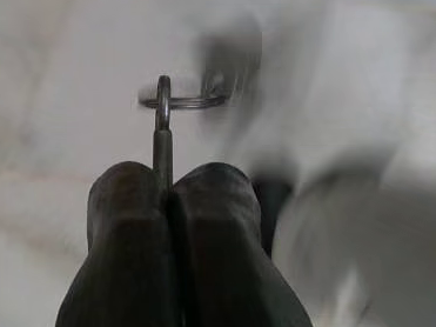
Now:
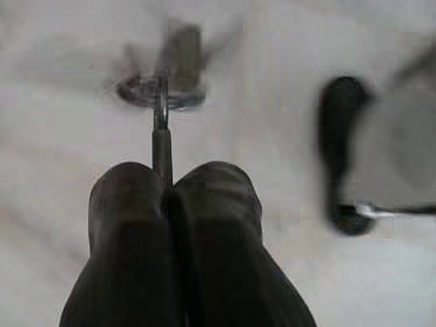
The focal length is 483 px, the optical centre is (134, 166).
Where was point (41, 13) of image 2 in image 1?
[76, 39]
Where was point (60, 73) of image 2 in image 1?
[101, 96]
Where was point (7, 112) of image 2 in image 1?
[50, 142]
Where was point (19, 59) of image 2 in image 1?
[57, 87]
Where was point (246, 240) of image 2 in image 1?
on the gripper
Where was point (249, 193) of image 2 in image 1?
on the gripper
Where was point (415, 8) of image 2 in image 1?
out of view
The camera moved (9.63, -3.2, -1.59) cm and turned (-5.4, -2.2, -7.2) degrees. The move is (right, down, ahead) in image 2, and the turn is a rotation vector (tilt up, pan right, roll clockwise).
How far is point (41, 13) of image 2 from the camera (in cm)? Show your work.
In image 1: (76, 39)
Lens distortion: small
With the camera's turn undone = (76, 39) rotated by (5.4, 2.2, 7.2) degrees = (113, -16)
Parallax in x = 113 - 41 = 72 px
Pixels from centre = 113 - 134 = -21 px
Depth = (focal length · move right - pixels from centre · move ahead) / parallax = (483 · 9.63 - (-21) · (-1.59)) / 72 = (4651.29 - 33.39) / 72 = 4617.9 / 72 = 64.1 cm
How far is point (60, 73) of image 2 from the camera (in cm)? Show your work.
In image 1: (101, 96)
Lens distortion: small
With the camera's turn undone = (101, 96) rotated by (5.4, 2.2, 7.2) degrees = (131, 46)
Parallax in x = 131 - 60 = 71 px
Pixels from centre = 131 - 134 = -3 px
Depth = (focal length · move right - pixels from centre · move ahead) / parallax = (483 · 9.63 - (-3) · (-1.59)) / 71 = (4651.29 - 4.77) / 71 = 4646.52 / 71 = 65.4 cm
